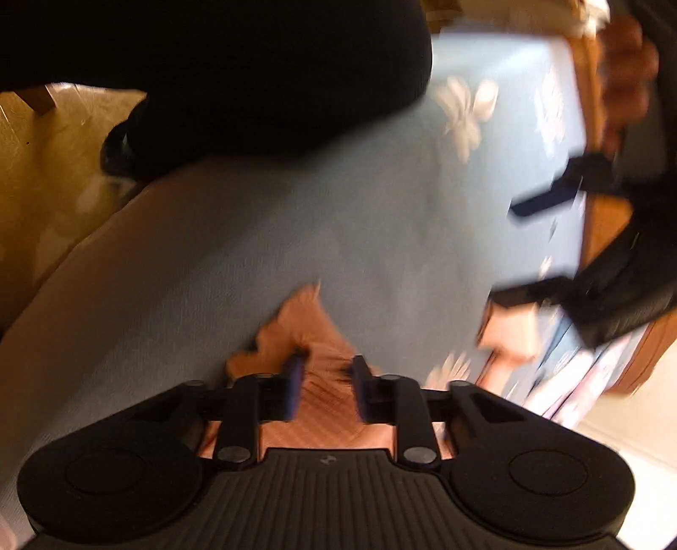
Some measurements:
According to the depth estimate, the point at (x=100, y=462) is 45 mm from the camera.
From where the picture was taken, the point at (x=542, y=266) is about 488 mm away.
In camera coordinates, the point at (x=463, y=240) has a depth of 264 mm.
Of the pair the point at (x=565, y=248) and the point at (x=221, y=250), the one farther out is the point at (x=565, y=248).
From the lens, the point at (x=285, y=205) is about 148 mm away.
